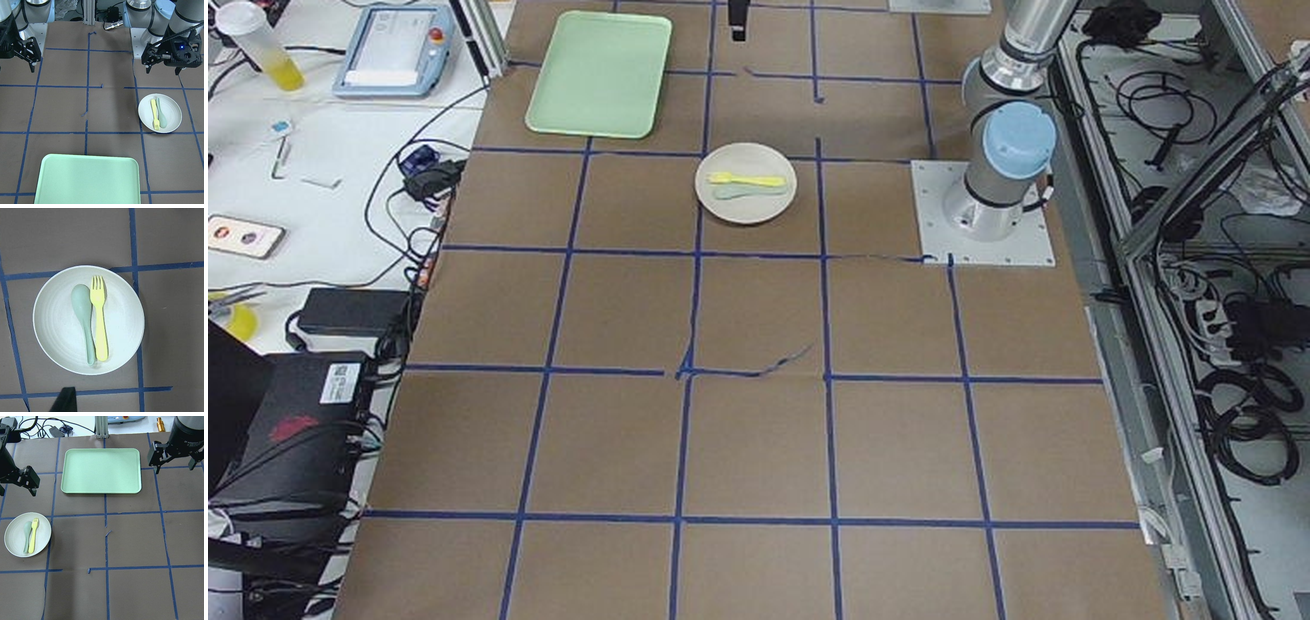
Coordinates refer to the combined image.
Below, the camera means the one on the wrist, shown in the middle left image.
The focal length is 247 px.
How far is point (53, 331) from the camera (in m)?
0.457
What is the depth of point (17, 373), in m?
0.491
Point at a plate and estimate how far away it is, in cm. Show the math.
Pixel: (59, 324)
Opposite edges: (32, 320), (144, 320)
Size in pixels = 144 - 32 = 112 px
True size ≈ 19.7 cm
Depth = focal length * true size / size in pixels = 247 * 19.7 / 112 = 43.4 cm
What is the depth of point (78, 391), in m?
0.500
